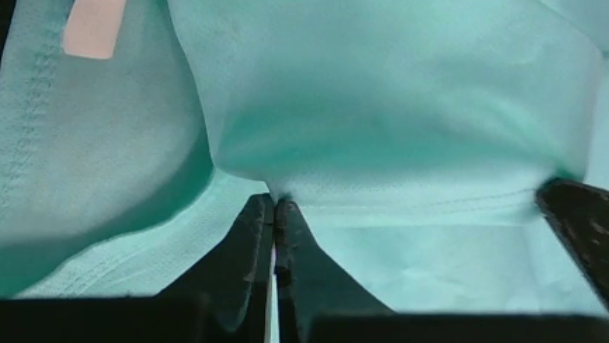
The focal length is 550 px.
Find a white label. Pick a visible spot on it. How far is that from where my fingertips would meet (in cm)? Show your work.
Where the fingertips would meet: at (275, 212), depth ≈ 14.9 cm
White label: at (97, 7), depth ≈ 14.3 cm
Forward = object depth - fingertip depth = 14.3 - 14.9 = -0.6 cm
Right of the fingertips ≈ -4.7 cm
Down from the fingertips ≈ -5.4 cm
Straight-line distance = √(forward² + right² + down²) = √((-0.6)² + (-4.7)² + (-5.4)²) = 7.2 cm
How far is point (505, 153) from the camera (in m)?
0.19
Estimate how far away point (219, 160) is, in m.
0.17
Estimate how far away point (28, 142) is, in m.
0.15
